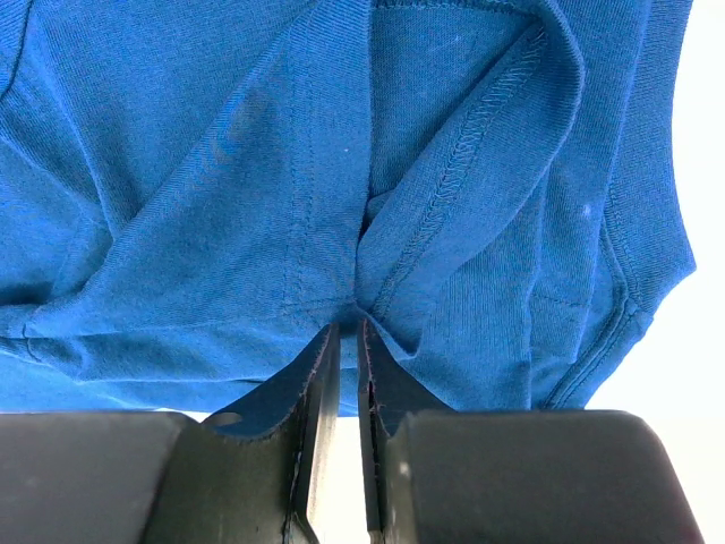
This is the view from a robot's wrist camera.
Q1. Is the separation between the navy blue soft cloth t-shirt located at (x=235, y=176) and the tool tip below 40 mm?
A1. No.

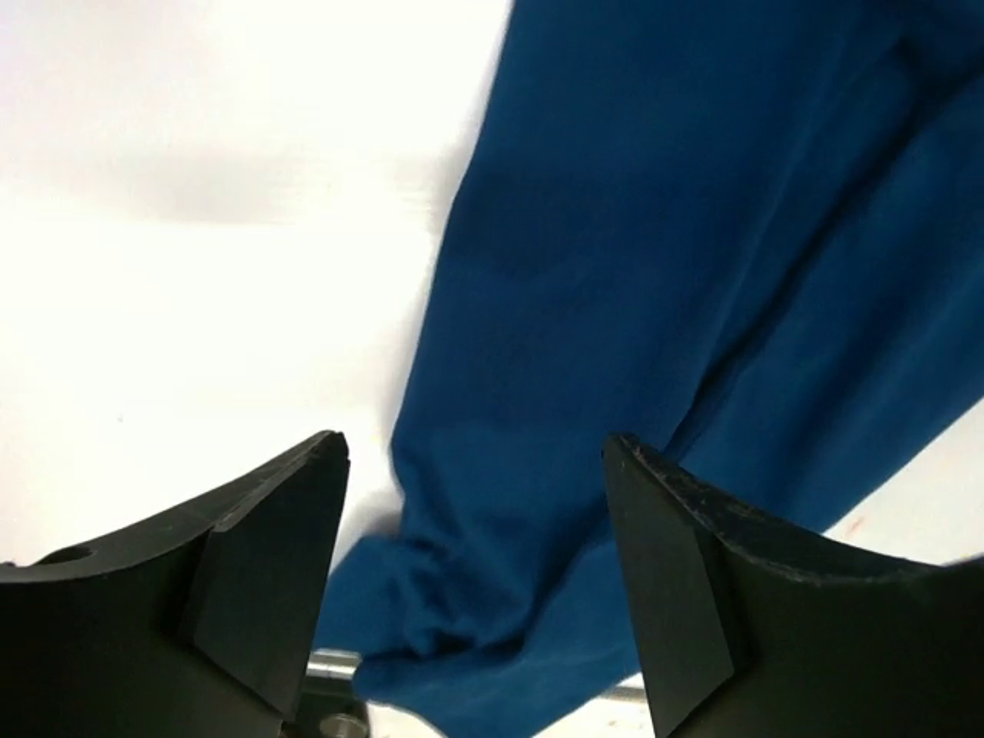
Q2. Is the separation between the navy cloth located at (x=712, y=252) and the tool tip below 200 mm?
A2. Yes.

